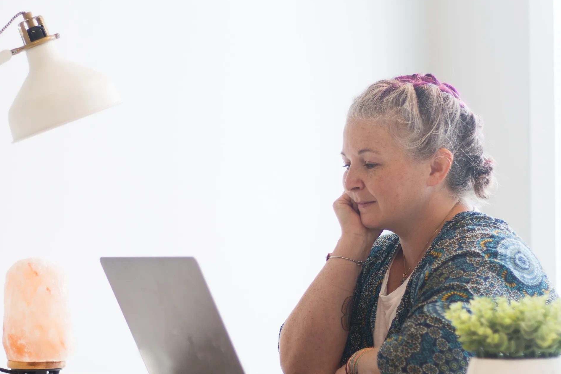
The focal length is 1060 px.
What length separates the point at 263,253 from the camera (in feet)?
8.54

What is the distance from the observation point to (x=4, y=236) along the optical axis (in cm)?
196

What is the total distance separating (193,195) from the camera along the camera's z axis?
7.86 ft

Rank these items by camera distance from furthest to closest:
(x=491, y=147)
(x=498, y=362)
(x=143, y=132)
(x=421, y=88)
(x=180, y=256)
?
1. (x=491, y=147)
2. (x=143, y=132)
3. (x=421, y=88)
4. (x=180, y=256)
5. (x=498, y=362)

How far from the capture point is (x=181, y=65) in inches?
94.4

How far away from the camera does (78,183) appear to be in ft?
6.93

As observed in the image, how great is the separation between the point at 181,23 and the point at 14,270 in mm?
849

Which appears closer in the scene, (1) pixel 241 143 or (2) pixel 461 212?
(2) pixel 461 212

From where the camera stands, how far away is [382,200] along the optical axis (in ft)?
5.82

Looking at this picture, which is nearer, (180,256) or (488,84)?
(180,256)

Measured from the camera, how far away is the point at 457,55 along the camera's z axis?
10.9 feet

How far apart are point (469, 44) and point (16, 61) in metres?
1.71

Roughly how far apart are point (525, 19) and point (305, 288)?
3.67 ft

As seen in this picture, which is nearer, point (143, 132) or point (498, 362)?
point (498, 362)

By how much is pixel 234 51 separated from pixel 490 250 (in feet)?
3.89

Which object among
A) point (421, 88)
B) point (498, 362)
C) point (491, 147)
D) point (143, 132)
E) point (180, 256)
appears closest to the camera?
point (498, 362)

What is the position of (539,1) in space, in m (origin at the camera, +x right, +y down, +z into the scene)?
(0.78, -0.56, 3.21)

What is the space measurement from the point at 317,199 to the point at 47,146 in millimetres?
947

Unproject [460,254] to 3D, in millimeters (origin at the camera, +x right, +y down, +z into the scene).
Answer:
(256, 95, 1516)

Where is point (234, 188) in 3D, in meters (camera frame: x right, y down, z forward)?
(-0.11, 0.00, 2.52)

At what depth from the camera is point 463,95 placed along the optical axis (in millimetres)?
3310

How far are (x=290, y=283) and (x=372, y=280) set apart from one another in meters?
0.84

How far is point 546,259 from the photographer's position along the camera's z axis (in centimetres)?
317
